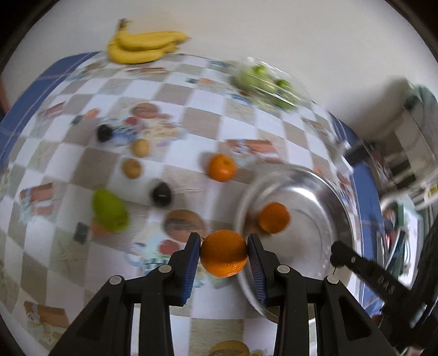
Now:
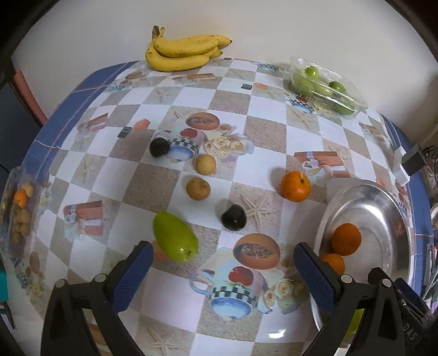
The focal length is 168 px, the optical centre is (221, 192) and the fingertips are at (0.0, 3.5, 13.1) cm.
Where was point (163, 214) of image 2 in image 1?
[101, 191]
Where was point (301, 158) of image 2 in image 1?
[231, 144]
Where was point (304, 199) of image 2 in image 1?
[228, 180]
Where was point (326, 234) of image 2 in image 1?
[252, 213]
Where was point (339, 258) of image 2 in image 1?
[268, 236]
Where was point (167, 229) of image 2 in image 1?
[103, 205]
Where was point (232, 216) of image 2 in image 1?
[157, 192]
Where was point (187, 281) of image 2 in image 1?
[122, 254]
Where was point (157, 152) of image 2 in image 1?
[102, 137]
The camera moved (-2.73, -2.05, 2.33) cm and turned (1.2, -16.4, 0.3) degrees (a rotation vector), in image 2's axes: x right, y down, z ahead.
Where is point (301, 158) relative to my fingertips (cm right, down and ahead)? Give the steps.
Match in image 1: (231, 144)
Lens distortion: too large to triangulate
Depth ≈ 22.1 cm
Right of the camera ≈ 11.6 cm
Down from the camera ≈ -4.9 cm
Offset = (right, down, depth) − fingertips = (11.6, -4.9, 22.1) − (0.0, 3.5, 13.1) = (11.6, -8.4, 9.0) cm
Between the fingers? no
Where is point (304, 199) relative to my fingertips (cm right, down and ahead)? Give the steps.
Match in image 1: (228, 180)
Lens distortion: too large to triangulate
Depth ≈ 18.3 cm
Right of the camera ≈ 9.8 cm
Down from the camera ≈ 0.8 cm
Offset = (right, down, depth) − fingertips = (9.8, 0.8, 18.3) − (0.0, 3.5, 13.1) = (9.8, -2.7, 5.2) cm
Between the fingers? no
